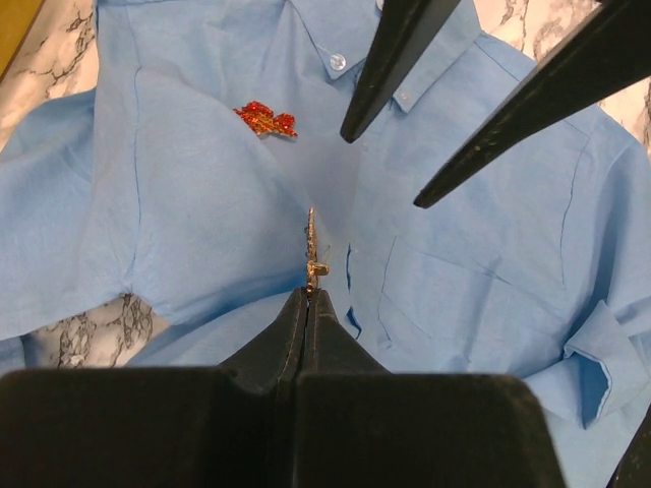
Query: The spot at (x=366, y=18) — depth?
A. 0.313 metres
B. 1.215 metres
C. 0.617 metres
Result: A
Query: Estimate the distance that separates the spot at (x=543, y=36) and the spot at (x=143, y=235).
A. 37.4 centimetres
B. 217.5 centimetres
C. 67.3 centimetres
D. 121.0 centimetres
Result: A
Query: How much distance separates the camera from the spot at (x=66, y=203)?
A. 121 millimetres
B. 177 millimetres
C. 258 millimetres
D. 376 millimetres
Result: C
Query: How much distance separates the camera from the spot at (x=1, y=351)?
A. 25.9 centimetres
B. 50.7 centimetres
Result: A
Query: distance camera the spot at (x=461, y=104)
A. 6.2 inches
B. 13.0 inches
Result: B
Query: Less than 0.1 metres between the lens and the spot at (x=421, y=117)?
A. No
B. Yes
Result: A
